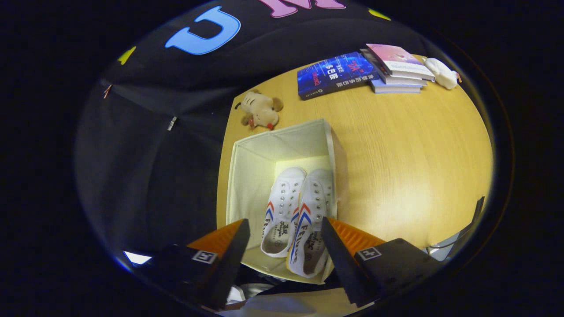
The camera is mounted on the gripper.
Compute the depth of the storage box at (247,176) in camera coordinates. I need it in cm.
32.7 centimetres
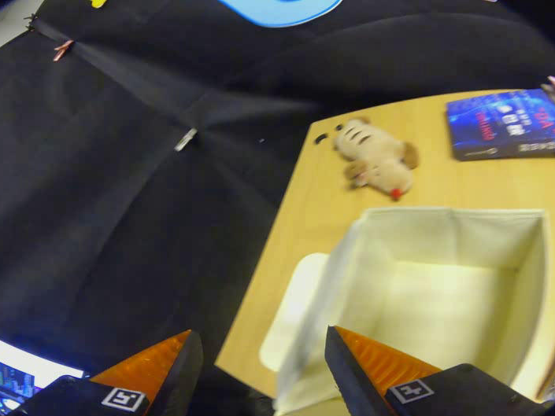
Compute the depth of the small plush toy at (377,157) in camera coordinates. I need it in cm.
47.8 centimetres
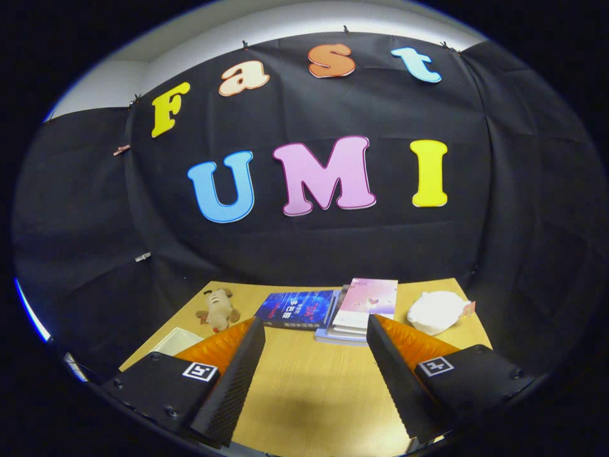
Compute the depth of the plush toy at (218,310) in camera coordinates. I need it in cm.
69.0 centimetres
